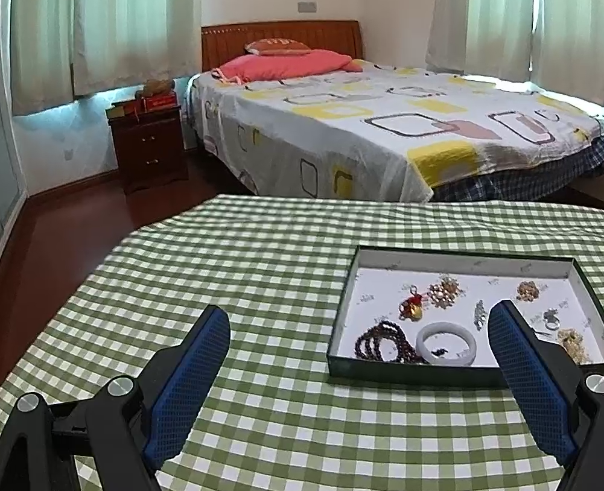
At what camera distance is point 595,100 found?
126.5 centimetres

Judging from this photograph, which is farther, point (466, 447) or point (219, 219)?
point (219, 219)

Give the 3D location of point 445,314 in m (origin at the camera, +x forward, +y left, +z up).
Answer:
(0.437, -0.178, -0.090)

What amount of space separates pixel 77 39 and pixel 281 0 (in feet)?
5.109

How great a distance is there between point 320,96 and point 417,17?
144.6 centimetres

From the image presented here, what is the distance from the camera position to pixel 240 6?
229.0 cm

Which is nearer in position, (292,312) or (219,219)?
(292,312)

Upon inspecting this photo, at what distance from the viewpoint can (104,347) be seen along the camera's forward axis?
0.424 metres

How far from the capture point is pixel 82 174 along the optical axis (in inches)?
88.79

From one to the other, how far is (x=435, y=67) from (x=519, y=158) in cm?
153.0

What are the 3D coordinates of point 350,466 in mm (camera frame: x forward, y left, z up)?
(286, -35, -198)

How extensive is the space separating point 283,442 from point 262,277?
0.875 ft

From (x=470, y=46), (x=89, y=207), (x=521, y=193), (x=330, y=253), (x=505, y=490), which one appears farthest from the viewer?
(x=89, y=207)

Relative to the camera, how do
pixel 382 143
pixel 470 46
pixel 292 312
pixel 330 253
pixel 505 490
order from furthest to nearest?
1. pixel 470 46
2. pixel 382 143
3. pixel 330 253
4. pixel 292 312
5. pixel 505 490

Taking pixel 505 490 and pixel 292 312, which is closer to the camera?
pixel 505 490

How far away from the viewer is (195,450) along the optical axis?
0.307 metres

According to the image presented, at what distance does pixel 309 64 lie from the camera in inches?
85.69

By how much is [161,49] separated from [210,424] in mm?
2451

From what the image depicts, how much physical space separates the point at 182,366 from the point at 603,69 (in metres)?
1.975

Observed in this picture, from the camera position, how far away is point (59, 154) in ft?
6.927

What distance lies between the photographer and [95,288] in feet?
1.739

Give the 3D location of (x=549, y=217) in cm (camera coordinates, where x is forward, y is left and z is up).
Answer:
(64.0, -50.7, 4.9)

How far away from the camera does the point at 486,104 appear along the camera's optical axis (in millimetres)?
1294
